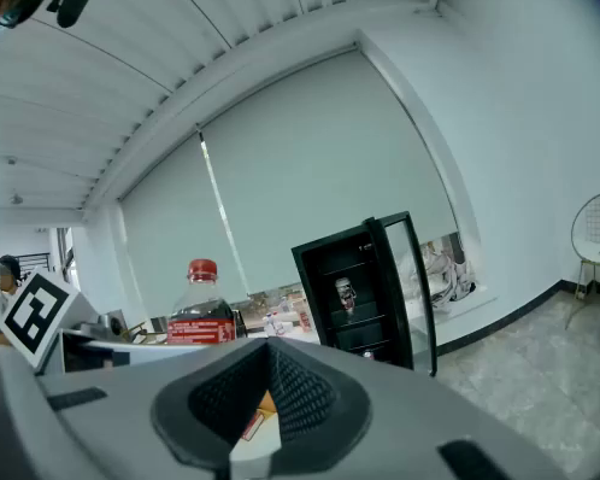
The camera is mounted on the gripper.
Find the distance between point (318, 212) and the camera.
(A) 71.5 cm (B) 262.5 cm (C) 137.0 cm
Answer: (C) 137.0 cm
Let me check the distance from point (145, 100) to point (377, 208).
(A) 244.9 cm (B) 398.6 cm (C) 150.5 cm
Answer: (A) 244.9 cm
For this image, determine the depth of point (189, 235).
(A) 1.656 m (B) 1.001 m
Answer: (A) 1.656 m
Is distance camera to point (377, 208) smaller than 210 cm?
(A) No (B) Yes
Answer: (B) Yes
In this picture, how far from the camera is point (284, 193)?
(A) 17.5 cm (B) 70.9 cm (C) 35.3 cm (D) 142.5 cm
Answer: (D) 142.5 cm
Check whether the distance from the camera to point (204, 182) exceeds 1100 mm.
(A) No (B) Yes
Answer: (B) Yes
